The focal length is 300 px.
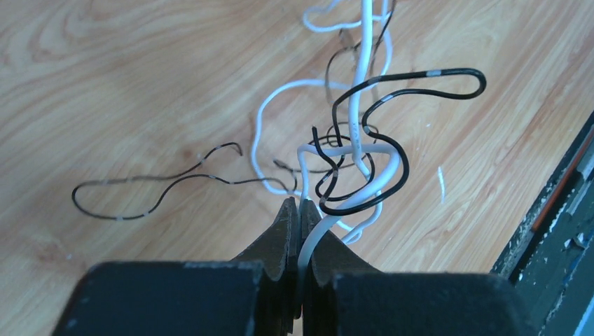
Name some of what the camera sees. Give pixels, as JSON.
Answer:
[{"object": "knot", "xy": [357, 151]}]

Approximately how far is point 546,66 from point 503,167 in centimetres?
13.5

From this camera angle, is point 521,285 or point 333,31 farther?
point 521,285

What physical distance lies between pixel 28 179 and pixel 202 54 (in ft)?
0.401

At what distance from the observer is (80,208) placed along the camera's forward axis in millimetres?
174

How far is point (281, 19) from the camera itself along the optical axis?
0.716 ft

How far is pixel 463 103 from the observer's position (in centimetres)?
28.8

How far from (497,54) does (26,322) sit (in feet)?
1.404

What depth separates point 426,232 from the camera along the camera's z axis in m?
0.272

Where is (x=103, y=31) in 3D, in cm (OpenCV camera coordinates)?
(-11.8, -8.2, 17.7)

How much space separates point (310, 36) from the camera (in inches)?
8.94

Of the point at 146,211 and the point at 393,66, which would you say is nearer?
the point at 146,211

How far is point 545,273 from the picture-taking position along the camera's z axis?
1.095 feet

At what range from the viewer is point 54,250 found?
169 mm

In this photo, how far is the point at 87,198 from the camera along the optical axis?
0.573 feet

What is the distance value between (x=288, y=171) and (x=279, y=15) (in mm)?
114

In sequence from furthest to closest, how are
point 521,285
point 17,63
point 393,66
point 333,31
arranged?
point 521,285 > point 393,66 > point 333,31 > point 17,63

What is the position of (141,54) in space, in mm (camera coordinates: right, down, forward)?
(-99, -72, 184)
